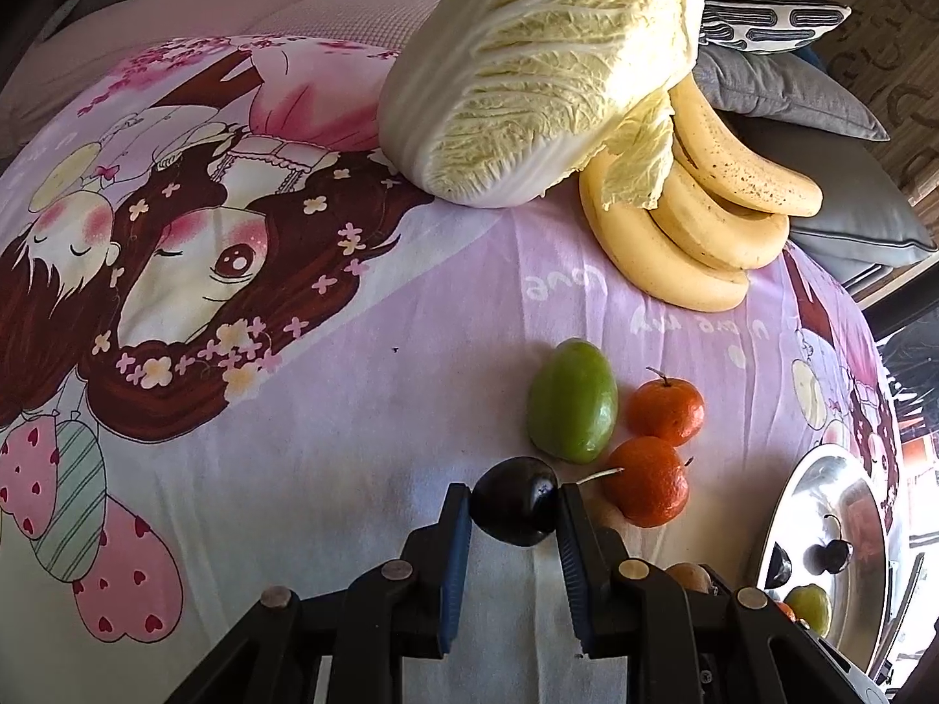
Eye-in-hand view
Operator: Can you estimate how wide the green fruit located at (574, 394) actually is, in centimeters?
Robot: ~3.7 centimeters
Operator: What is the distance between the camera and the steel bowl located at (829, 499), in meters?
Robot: ~0.230 meters
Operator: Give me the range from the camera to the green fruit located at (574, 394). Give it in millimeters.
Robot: ~150 millimeters
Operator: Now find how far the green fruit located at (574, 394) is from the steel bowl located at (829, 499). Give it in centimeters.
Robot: ~25.6 centimeters
